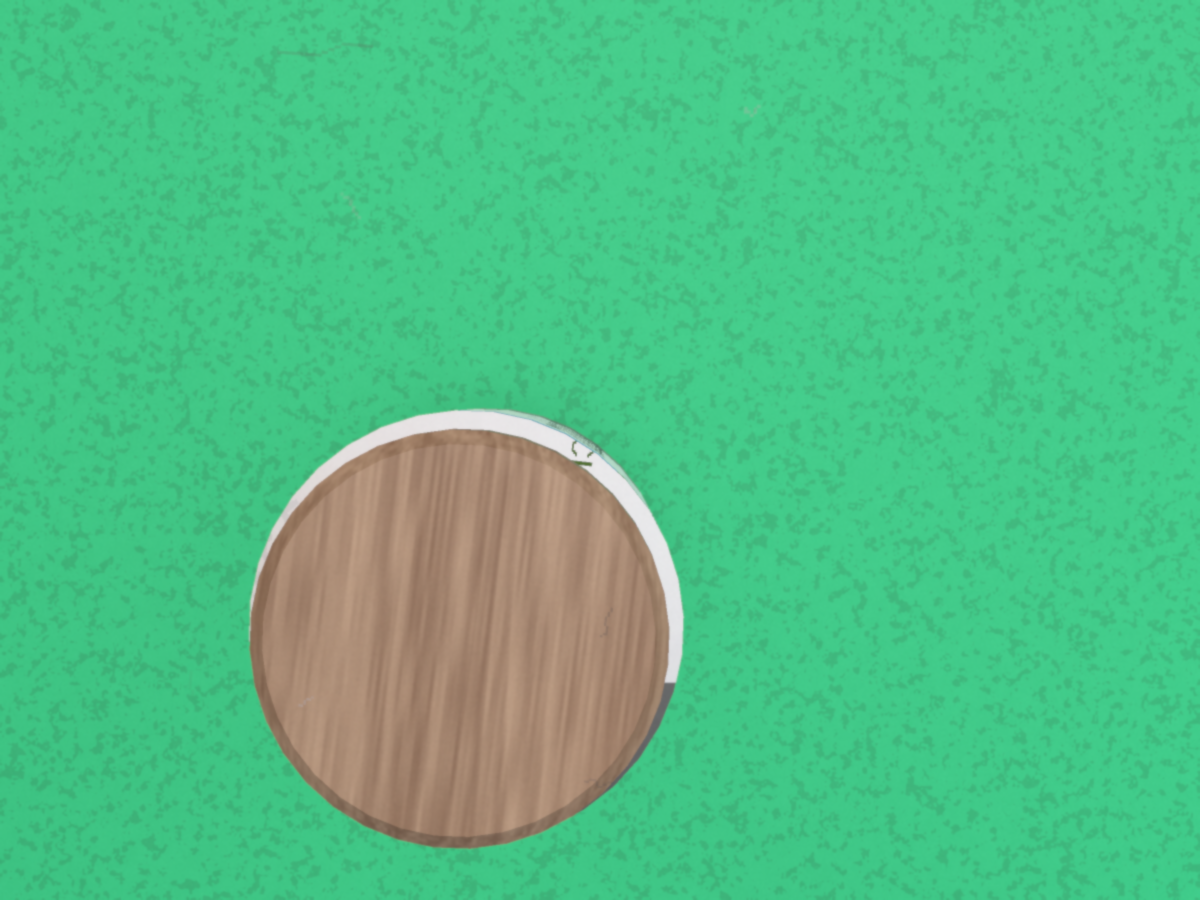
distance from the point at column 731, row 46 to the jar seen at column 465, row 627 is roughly 154 mm
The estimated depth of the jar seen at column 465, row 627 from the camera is 343 mm.
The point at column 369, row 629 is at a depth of 343 mm.
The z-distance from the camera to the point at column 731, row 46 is 454 mm.
